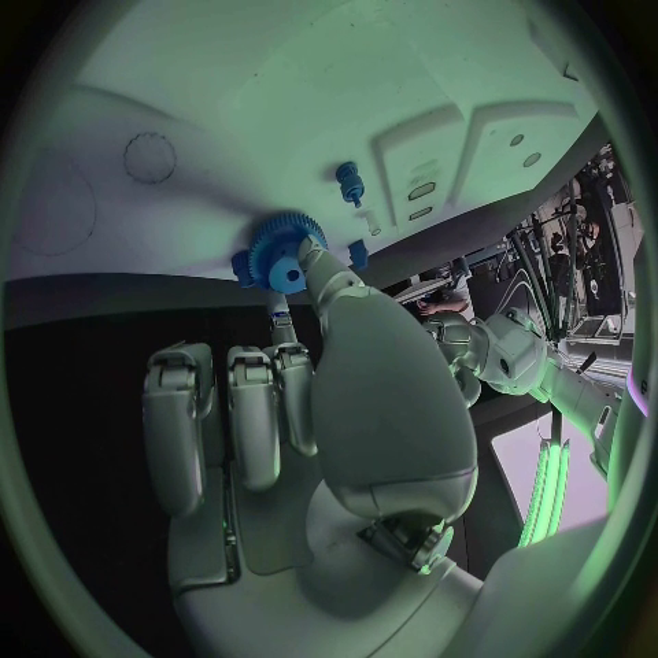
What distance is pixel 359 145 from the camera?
0.082 metres

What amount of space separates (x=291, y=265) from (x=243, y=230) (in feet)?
0.136

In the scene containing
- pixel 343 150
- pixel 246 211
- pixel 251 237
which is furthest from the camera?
pixel 251 237

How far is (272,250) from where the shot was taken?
126 millimetres

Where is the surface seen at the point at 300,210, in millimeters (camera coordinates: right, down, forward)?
(-16, -68, 123)

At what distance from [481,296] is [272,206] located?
1.483m

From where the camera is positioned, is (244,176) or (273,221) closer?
(244,176)

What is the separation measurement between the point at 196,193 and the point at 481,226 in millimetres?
427

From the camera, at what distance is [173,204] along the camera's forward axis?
0.071 m

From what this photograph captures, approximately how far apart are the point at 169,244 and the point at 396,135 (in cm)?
15.1

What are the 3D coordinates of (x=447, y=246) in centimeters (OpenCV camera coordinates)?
(26.9, -14.2, 33.3)

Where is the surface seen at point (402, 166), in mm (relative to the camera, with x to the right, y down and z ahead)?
(51, -84, 96)

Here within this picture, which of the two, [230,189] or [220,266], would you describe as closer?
[230,189]

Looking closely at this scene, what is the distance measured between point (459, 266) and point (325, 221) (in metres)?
1.366

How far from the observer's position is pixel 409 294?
139.0 centimetres

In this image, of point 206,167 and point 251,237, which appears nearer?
point 206,167

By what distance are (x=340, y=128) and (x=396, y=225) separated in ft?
0.432

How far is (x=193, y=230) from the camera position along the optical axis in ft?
0.319

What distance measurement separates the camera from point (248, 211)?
105 millimetres

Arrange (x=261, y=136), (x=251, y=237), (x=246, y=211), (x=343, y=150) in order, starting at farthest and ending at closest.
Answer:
(x=251, y=237) → (x=246, y=211) → (x=343, y=150) → (x=261, y=136)

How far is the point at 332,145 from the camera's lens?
7.9cm

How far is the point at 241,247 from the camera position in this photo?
138 mm

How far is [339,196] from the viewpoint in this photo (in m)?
0.122
